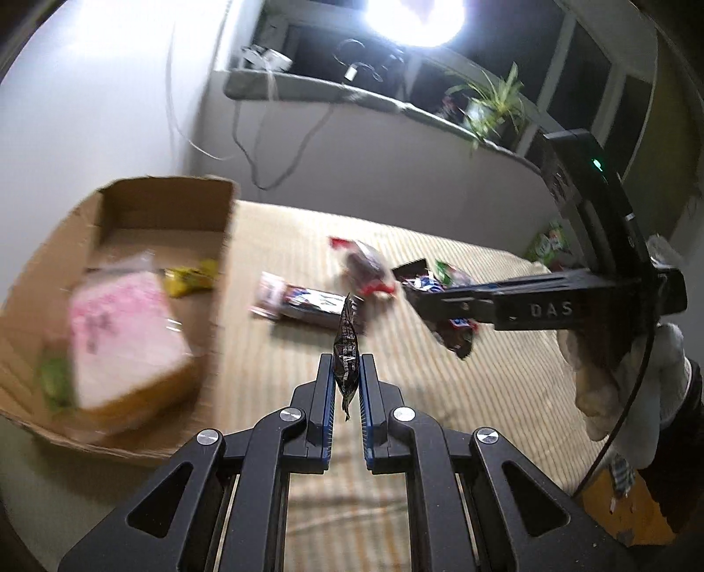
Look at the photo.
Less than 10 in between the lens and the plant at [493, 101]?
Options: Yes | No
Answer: No
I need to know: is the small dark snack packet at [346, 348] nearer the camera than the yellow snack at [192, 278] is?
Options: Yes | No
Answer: Yes
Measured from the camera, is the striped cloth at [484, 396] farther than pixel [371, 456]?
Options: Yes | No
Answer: Yes
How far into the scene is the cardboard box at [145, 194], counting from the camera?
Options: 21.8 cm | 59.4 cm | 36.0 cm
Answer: 21.8 cm
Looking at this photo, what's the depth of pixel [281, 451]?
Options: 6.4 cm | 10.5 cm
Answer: 6.4 cm
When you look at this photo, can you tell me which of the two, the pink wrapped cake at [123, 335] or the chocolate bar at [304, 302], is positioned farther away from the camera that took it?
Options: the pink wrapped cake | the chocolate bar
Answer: the chocolate bar
